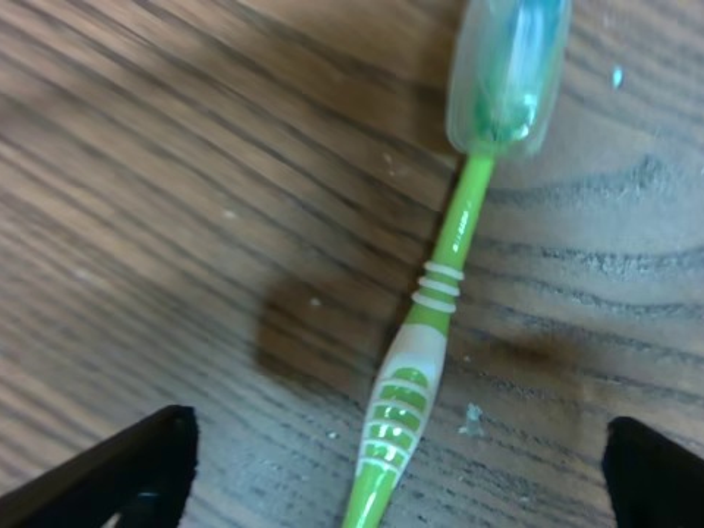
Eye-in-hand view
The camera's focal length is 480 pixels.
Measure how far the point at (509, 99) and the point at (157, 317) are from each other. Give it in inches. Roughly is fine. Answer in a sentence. The distance from the point at (509, 99) to the point at (157, 317) is 4 inches.
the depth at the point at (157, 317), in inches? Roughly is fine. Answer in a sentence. Seen from the camera, the point at (157, 317) lies at a depth of 5 inches.
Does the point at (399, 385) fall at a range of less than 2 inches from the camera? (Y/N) N
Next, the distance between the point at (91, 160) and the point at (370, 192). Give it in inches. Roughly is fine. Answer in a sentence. The Euclidean distance from the point at (91, 160) to the point at (370, 192) measures 3 inches.
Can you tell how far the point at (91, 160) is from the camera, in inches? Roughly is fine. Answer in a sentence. The z-distance from the camera to the point at (91, 160) is 5 inches.
